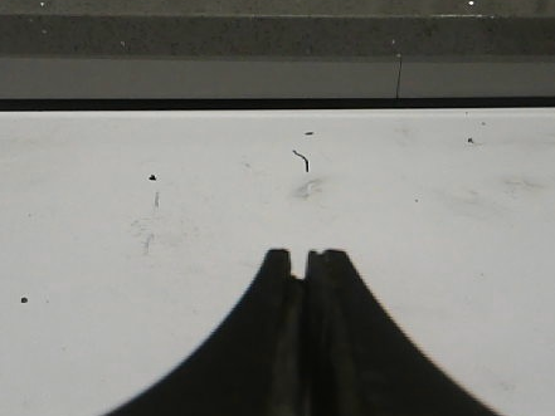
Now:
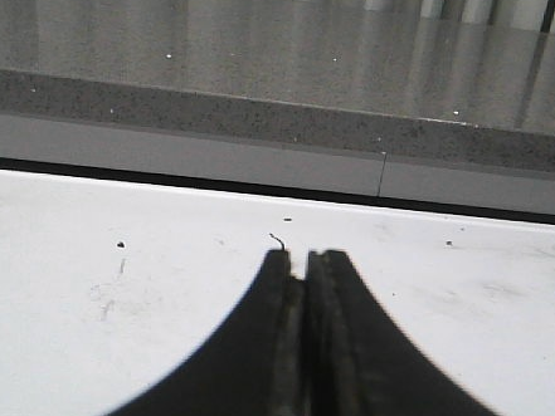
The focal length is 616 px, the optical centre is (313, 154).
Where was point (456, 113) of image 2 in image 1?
[471, 4]
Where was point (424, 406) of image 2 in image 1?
on the gripper
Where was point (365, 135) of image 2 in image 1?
[379, 39]
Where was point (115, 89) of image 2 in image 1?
[122, 22]
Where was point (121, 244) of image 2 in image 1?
[153, 177]
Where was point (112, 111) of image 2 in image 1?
[124, 43]
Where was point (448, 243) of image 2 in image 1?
[469, 140]
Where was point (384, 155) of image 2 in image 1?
[399, 57]
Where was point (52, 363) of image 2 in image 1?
[105, 301]
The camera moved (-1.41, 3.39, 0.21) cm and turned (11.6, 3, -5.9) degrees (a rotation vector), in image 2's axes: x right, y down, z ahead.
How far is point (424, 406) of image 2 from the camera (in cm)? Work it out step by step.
Same point in image 1: it moves with the camera, so can't triangulate
Depth by eye ≈ 6.9 cm
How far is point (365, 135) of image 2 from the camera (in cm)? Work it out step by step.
Same point in image 1: (379, 39)
Lens distortion: small
Corrected for the turn = (379, 39) rotated by (-11.6, -3, 5.9) degrees = (351, 171)
Shift in y = 171 - 135 = 36 px
Pixels from centre = 171 - 154 = 17 px
Depth = (focal length * move down - pixels from centre * move ahead) / shift = (616 * 3.39 - 17 * 0.21) / 36 = (2088.24 - 3.57) / 36 = 2084.67 / 36 = 57.9 cm
